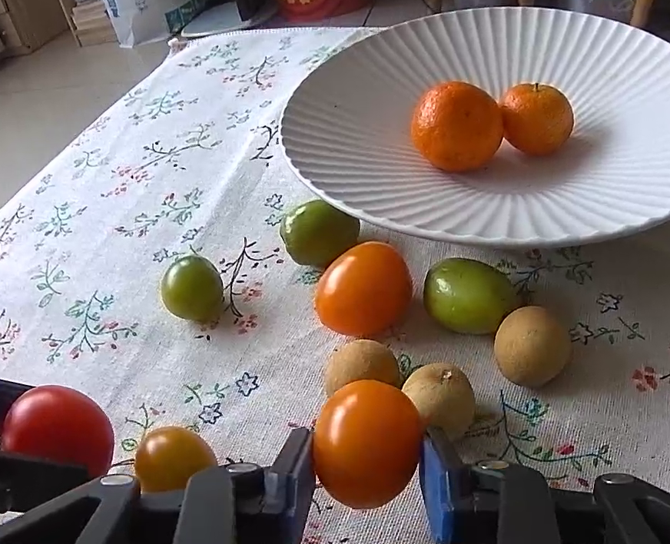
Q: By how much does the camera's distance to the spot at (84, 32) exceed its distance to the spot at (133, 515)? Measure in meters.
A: 1.531 metres
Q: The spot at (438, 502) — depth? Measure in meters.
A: 0.102 metres
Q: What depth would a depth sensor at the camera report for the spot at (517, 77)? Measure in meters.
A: 0.291 metres
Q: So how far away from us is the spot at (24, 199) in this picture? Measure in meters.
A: 0.359 metres
